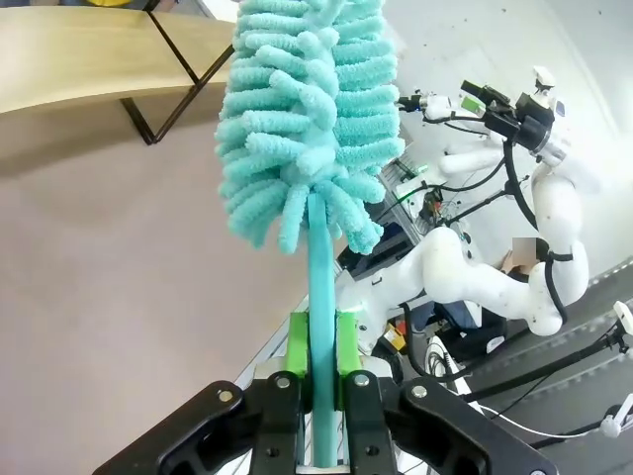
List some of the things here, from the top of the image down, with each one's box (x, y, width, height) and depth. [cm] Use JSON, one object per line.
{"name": "yellow object", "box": [0, 6, 234, 108], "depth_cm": 30.8}
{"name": "yellow object", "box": [383, 324, 23, 27], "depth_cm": 108.4}

